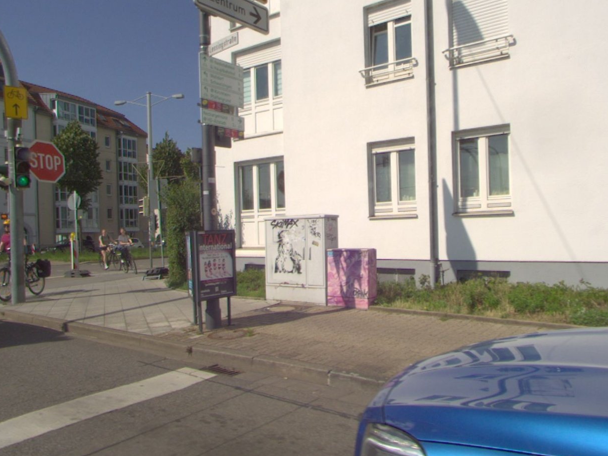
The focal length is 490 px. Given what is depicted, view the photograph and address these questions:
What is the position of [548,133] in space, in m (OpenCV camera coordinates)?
(4.27, -1.59, 8.31)

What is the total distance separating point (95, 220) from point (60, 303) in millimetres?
50781

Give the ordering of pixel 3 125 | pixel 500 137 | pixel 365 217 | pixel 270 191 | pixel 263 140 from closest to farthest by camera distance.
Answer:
1. pixel 500 137
2. pixel 365 217
3. pixel 263 140
4. pixel 270 191
5. pixel 3 125

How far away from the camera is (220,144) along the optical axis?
289 inches

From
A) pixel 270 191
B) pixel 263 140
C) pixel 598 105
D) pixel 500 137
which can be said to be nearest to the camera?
pixel 598 105

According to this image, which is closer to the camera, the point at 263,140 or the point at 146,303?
the point at 146,303

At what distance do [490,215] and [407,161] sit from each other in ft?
7.51

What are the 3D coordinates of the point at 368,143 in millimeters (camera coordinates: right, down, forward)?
(1389, -1765, 10537)

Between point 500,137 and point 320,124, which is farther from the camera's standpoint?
point 320,124

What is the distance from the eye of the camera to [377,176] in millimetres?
10618

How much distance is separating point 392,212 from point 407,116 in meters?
1.94

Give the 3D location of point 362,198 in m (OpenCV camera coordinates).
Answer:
(1.28, -0.62, 10.62)

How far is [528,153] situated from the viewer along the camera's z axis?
8.52 meters

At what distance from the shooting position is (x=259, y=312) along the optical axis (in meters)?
7.98

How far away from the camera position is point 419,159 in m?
9.79

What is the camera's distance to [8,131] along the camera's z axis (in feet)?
160

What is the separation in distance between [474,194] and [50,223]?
172 ft

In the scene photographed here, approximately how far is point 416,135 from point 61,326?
717cm

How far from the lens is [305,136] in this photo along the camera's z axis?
11.5 m

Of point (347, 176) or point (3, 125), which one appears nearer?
point (347, 176)

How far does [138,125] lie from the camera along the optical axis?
64742mm

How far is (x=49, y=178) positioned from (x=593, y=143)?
35.6ft

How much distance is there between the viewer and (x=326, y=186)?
11.2 m
